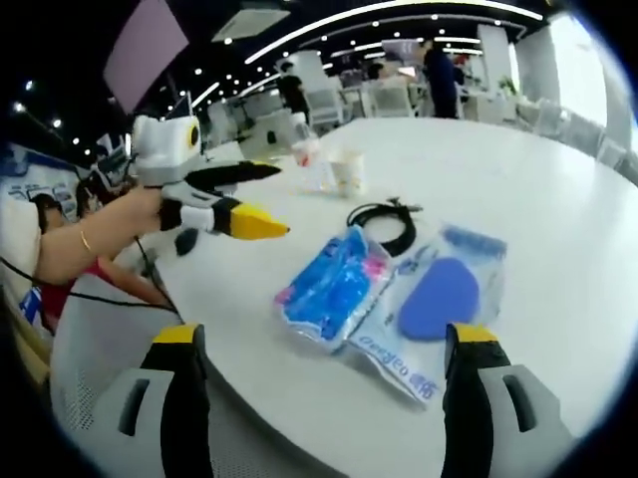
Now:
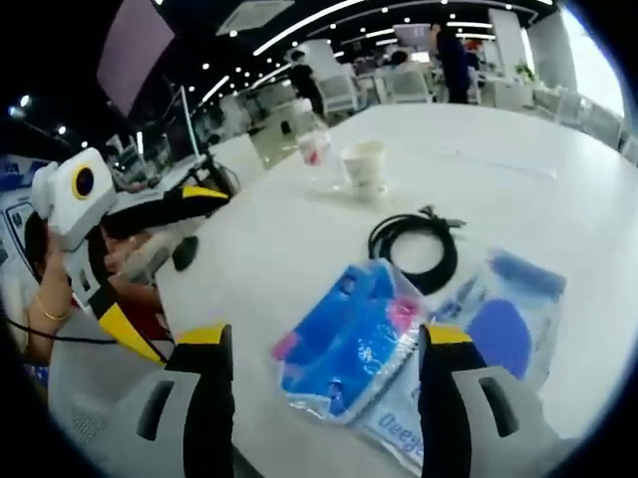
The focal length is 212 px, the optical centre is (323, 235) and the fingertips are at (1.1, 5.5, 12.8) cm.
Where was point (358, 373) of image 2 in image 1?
[341, 311]
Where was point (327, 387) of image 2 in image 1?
[318, 321]
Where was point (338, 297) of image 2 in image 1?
[324, 259]
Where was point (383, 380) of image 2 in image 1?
[360, 316]
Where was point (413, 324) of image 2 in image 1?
[381, 275]
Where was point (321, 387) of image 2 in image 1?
[313, 320]
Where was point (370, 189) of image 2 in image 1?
[348, 186]
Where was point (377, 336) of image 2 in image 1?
[354, 284]
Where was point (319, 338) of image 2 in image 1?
[311, 287]
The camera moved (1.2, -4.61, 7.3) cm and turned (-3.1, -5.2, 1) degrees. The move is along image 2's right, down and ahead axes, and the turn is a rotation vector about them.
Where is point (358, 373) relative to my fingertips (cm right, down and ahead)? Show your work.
Match in image 1: (341, 311)
Lens distortion: too large to triangulate
Depth ≈ 14.4 cm
Right of the camera ≈ 2.8 cm
Down from the camera ≈ 11.3 cm
Offset = (right, down, depth) - fingertips = (2.8, 11.3, 14.4) - (1.1, 5.5, 12.8) = (1.7, 5.8, 1.6) cm
Between the fingers? no
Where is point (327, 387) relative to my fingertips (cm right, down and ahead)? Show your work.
Match in image 1: (318, 321)
Lens distortion: too large to triangulate
Depth ≈ 13.7 cm
Right of the camera ≈ 0.3 cm
Down from the camera ≈ 12.2 cm
Offset = (right, down, depth) - fingertips = (0.3, 12.2, 13.7) - (1.1, 5.5, 12.8) = (-0.8, 6.7, 0.9) cm
Between the fingers? no
